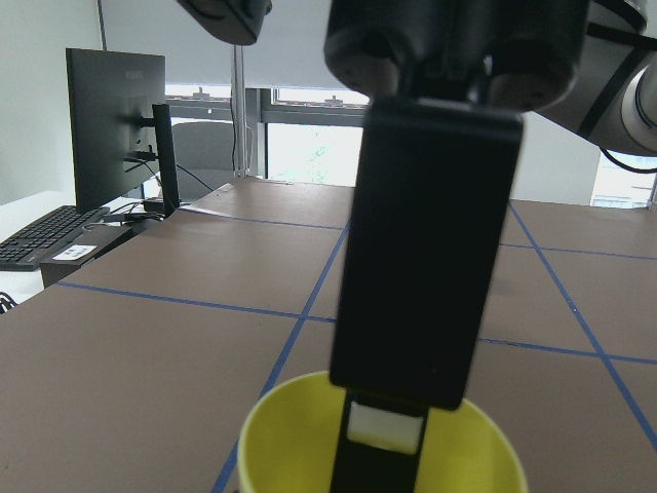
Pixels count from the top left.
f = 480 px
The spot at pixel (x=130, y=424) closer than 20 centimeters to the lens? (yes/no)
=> No.
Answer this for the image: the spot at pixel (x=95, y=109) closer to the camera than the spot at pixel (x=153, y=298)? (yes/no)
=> No.
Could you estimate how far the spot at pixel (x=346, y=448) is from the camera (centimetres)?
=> 10.4 centimeters.
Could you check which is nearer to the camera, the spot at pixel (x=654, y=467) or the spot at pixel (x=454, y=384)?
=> The spot at pixel (x=454, y=384).
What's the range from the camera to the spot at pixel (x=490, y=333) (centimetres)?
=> 65.7 centimeters.
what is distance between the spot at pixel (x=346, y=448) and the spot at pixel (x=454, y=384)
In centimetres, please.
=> 3.1 centimeters.
